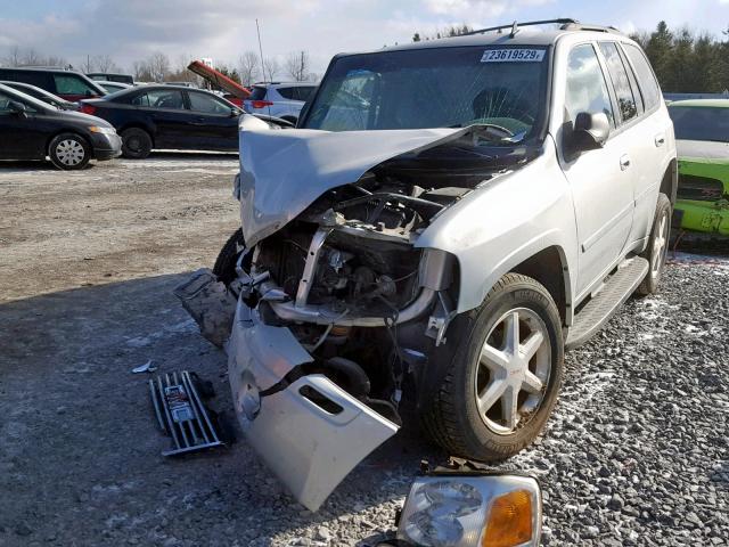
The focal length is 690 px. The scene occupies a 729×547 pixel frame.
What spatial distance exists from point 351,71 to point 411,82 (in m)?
0.61

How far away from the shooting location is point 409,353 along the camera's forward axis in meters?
2.82

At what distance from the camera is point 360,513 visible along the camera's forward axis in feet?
9.30

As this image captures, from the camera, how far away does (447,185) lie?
3.42 m

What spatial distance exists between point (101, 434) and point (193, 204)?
645cm

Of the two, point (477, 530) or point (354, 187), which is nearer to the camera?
point (477, 530)

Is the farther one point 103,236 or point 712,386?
point 103,236

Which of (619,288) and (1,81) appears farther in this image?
(1,81)

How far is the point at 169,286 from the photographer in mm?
5746

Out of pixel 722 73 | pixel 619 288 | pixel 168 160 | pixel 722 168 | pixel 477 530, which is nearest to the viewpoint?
pixel 477 530

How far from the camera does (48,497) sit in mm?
2910

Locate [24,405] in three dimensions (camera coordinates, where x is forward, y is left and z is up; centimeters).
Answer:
(370, 182, -70)

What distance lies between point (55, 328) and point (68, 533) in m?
2.41

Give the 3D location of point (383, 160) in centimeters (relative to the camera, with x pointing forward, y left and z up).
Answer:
(306, -8, 50)

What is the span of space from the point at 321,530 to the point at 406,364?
0.74 metres

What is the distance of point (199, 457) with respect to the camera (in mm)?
3240

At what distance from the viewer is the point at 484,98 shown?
397 cm

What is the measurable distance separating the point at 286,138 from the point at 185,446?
5.23ft

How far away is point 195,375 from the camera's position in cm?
402

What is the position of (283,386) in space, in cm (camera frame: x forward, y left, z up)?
(268, 32, -44)

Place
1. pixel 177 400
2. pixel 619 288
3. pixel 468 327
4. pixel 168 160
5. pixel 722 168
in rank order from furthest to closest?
pixel 168 160
pixel 722 168
pixel 619 288
pixel 177 400
pixel 468 327

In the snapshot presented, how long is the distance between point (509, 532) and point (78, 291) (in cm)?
447

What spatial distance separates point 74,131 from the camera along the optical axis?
39.9 feet
